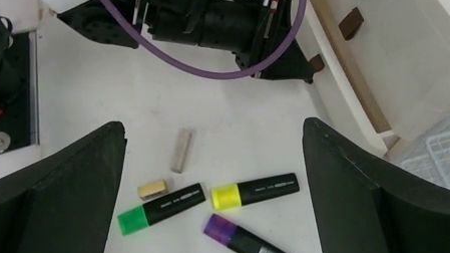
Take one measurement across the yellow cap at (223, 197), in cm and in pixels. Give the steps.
True span ≈ 3.2 cm
Edges: (212, 200), (239, 195)
Span in pixels = √((239 − 212)² + (200 − 195)²) = 27 px
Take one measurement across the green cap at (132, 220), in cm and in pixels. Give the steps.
True span ≈ 3.3 cm
Edges: (119, 226), (145, 215)
Span in pixels = √((145 − 119)² + (226 − 215)²) = 28 px
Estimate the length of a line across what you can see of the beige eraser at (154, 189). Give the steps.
True span ≈ 3.5 cm
Edges: (138, 194), (167, 185)
Span in pixels = √((167 − 138)² + (194 − 185)²) = 30 px
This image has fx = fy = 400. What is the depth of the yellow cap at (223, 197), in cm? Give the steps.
Depth = focal length × true span / span in pixels = 400 × 3.2 / 27 = 47.4 cm
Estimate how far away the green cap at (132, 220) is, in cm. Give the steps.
Depth = focal length × true span / span in pixels = 400 × 3.3 / 28 = 47.1 cm
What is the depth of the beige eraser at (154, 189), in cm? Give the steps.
Depth = focal length × true span / span in pixels = 400 × 3.5 / 30 = 46.7 cm
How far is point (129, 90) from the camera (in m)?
0.564
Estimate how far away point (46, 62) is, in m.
0.597
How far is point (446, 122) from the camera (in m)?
0.302
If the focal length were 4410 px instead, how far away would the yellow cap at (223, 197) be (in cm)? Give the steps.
Depth = focal length × true span / span in pixels = 4410 × 3.2 / 27 = 522.7 cm
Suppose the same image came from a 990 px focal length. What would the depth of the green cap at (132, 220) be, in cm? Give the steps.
Depth = focal length × true span / span in pixels = 990 × 3.3 / 28 = 116.7 cm
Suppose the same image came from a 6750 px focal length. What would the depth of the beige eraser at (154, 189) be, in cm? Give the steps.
Depth = focal length × true span / span in pixels = 6750 × 3.5 / 30 = 787.5 cm
